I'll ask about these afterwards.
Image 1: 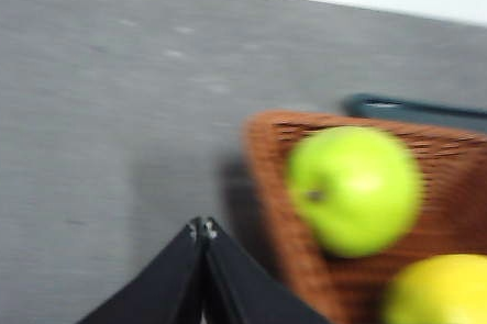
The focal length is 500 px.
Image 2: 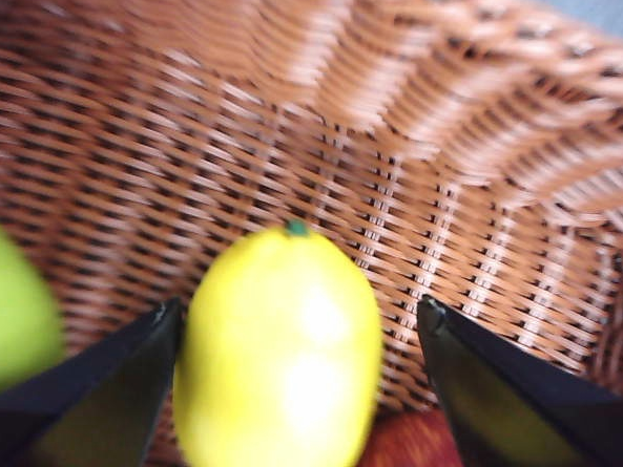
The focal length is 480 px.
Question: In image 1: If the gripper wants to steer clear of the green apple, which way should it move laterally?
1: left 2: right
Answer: 1

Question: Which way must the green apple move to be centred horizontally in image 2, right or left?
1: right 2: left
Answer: 1

